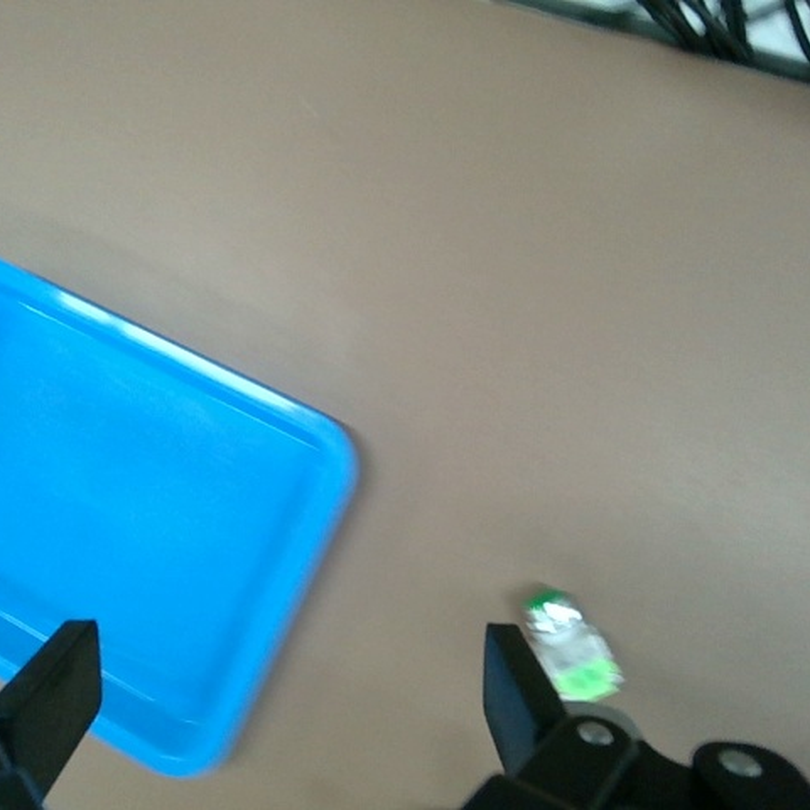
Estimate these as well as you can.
range to the blue tray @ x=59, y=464 from gripper tips: 36.6 cm.
